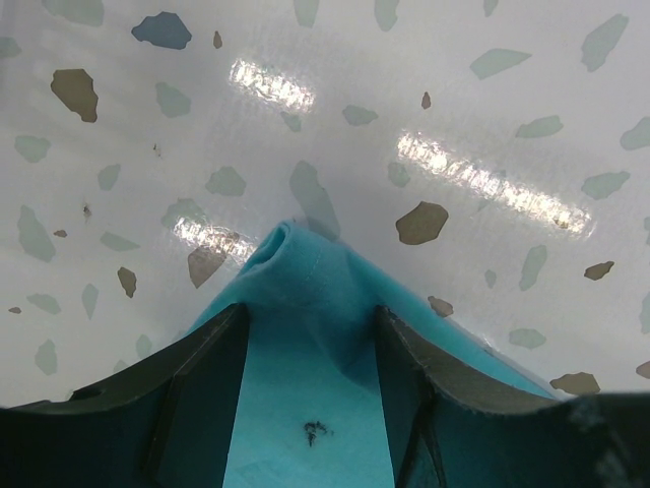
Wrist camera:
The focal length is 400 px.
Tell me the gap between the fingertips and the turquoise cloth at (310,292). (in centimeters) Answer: Roughly 1.1 cm.
